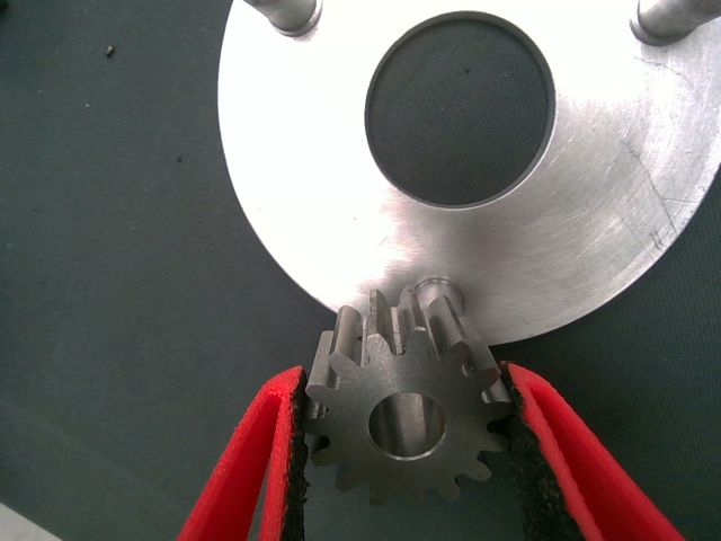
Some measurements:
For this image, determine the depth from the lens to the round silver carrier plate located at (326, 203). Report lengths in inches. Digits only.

5.2

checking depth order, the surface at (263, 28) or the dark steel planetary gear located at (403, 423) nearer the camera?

dark steel planetary gear located at (403, 423)

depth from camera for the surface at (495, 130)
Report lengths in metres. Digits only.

0.124

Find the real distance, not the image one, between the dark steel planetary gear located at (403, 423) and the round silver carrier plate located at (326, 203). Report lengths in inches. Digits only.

2.8

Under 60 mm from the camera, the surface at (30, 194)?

No.

